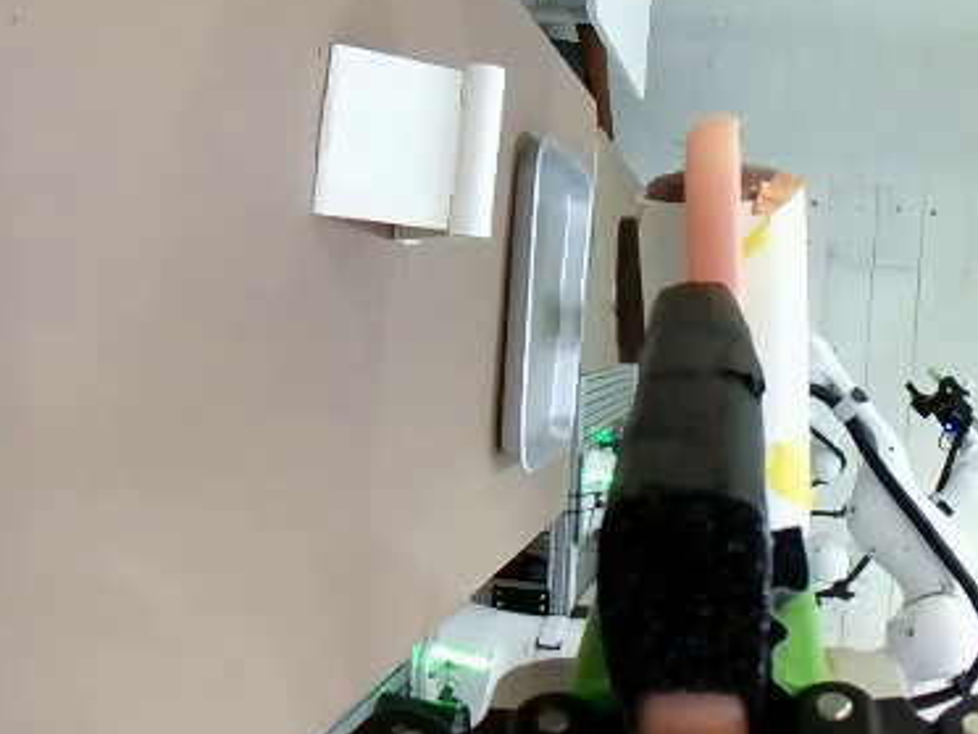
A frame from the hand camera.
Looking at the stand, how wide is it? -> roughly 10.8 centimeters
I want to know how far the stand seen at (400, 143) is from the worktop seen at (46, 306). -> roughly 27.5 centimeters
